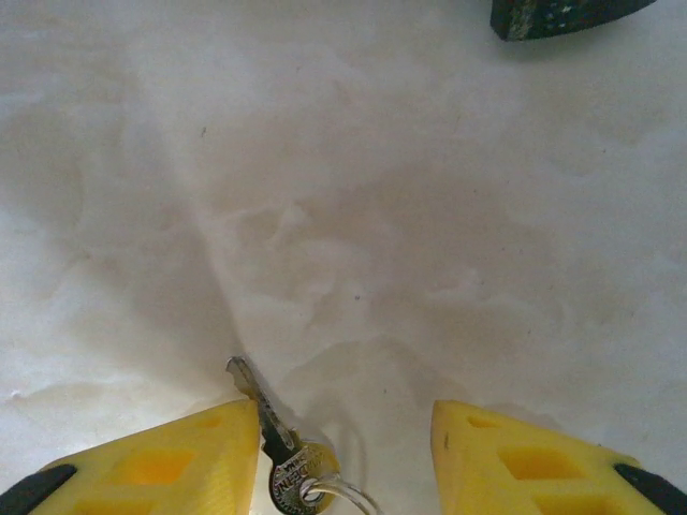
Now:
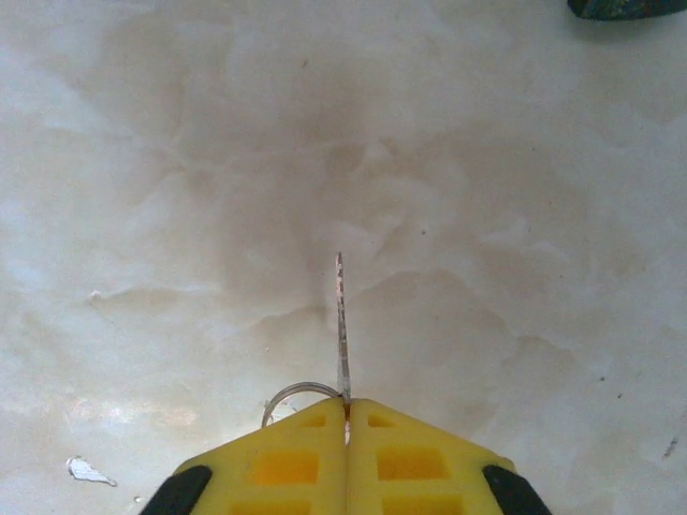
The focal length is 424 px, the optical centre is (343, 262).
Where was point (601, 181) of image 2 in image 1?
[563, 218]
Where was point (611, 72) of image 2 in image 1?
[557, 93]
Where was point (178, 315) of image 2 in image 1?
[102, 409]
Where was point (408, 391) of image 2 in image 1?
[362, 475]
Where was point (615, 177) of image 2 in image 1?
[580, 211]
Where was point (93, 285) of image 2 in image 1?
[13, 385]
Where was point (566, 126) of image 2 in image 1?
[511, 160]
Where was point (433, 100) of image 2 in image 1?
[349, 151]
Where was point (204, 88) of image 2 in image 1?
[102, 171]
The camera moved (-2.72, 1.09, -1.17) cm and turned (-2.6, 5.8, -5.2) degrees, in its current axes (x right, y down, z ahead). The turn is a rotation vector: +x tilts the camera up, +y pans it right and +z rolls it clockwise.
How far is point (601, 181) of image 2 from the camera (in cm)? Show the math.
Match in image 1: (563, 218)
Lens distortion: small
With the camera's turn undone = (563, 218) rotated by (2.6, -5.8, 5.2) degrees = (516, 218)
Shift in x = 516 - 601 = -85 px
Pixels from centre = 516 - 343 = 173 px
Depth = (focal length * move right - pixels from centre * move ahead) / shift = (424 * (-2.72) - 173 * (-1.17)) / (-85) = (-1153.28 - (-202.41)) / (-85) = -950.87 / (-85) = 11.2 cm
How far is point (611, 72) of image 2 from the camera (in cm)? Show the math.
Match in image 1: (557, 93)
Lens distortion: small
With the camera's turn undone = (557, 93) rotated by (2.6, -5.8, 5.2) degrees = (523, 97)
Shift in x = 523 - 611 = -88 px
Pixels from centre = 523 - 343 = 180 px
Depth = (focal length * move right - pixels from centre * move ahead) / shift = (424 * (-2.72) - 180 * (-1.17)) / (-88) = (-1153.28 - (-210.6)) / (-88) = -942.68 / (-88) = 10.7 cm
